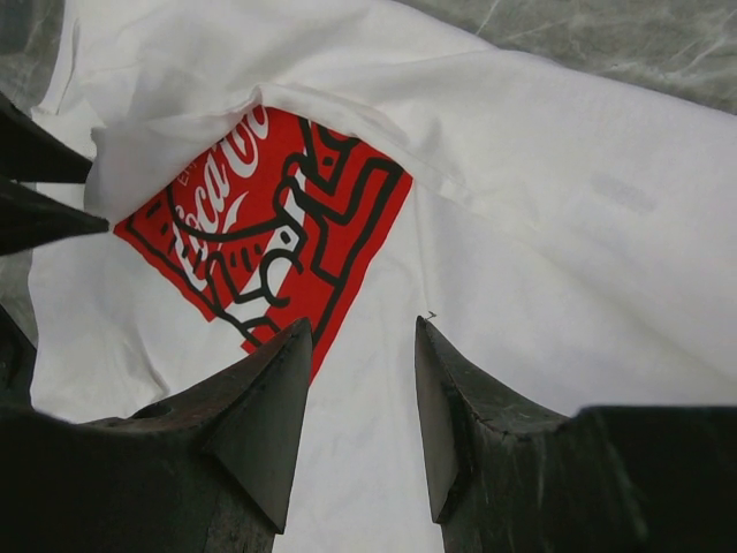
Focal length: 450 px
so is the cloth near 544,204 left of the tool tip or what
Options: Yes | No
No
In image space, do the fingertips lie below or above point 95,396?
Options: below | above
above
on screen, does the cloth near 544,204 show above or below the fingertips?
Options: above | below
above
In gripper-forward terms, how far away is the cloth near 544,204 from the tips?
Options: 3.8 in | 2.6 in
3.8 in
